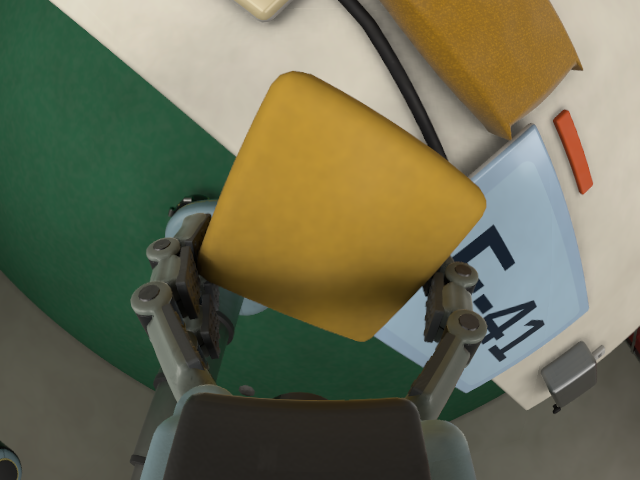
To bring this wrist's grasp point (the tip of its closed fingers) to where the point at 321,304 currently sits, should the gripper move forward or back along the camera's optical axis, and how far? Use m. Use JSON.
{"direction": "back", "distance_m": 0.028}

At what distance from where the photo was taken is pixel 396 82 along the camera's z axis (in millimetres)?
269

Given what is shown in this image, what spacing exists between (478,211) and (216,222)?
94 millimetres

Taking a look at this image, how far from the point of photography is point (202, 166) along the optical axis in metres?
1.074

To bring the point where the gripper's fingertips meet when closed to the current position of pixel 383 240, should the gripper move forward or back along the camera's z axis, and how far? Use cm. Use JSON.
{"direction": "back", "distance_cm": 4.4}

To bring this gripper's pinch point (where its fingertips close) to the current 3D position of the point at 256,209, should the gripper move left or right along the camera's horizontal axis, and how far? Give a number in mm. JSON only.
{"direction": "left", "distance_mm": 20}

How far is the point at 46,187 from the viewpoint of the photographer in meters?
1.088

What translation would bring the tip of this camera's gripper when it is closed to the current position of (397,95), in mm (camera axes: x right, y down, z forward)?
(84, -160, 137)

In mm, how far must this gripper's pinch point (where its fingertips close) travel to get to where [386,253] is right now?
48

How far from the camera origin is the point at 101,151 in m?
1.016

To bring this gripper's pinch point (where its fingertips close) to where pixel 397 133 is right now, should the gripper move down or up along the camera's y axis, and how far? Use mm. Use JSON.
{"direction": "up", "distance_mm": 38}

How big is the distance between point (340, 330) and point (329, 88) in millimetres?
97

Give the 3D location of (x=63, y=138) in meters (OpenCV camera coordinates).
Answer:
(-1.212, -0.480, 0.965)

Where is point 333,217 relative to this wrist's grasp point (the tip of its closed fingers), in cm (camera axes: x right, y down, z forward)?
(0.6, -1.2, -4.9)

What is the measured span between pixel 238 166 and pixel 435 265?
80mm

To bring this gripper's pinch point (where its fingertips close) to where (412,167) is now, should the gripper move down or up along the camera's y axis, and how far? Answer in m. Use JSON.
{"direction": "up", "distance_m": 0.028}

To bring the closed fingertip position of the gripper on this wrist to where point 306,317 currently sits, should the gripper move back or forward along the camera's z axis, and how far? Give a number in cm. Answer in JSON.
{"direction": "back", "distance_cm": 2.3}

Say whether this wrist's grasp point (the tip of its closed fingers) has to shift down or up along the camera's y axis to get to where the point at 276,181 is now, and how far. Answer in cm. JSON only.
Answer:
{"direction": "up", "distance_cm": 2.3}

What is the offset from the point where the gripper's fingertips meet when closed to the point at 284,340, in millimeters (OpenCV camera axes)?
(-199, 563, 1450)

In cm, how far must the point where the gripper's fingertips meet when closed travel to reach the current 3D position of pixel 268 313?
141.3
